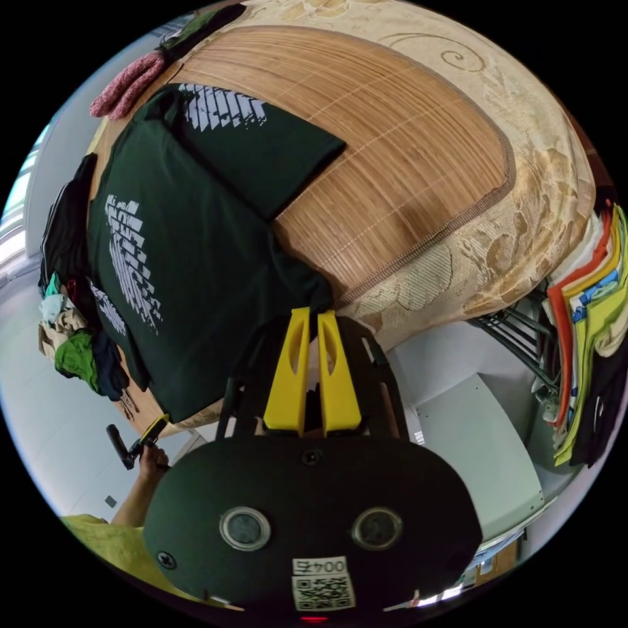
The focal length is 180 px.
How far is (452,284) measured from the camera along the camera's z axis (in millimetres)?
176

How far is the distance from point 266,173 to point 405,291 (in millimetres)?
222

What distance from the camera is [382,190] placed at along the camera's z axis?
16.3cm

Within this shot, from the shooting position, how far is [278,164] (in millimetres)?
174

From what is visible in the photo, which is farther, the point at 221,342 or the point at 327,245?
the point at 221,342

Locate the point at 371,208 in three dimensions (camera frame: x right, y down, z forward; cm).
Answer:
(6.1, -11.9, 17.2)

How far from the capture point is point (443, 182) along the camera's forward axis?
13.8 centimetres

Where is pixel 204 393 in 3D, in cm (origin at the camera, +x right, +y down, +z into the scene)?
(-23.2, 15.8, 32.3)

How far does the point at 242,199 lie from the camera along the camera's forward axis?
7.77 inches

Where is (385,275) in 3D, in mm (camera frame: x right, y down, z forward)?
(79, -47, 191)

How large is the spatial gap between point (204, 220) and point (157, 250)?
5.85 inches

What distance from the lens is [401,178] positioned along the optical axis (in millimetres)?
152

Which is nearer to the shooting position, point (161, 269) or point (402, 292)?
point (402, 292)

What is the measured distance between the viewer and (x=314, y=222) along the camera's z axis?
0.192m

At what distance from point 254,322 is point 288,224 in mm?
136

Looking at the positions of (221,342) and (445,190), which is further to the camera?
(221,342)

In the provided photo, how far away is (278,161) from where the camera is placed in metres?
0.173

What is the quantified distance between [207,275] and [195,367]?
0.193 metres

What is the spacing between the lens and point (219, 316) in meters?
0.256

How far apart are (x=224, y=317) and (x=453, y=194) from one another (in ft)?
1.121

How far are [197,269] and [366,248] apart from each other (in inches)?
9.63
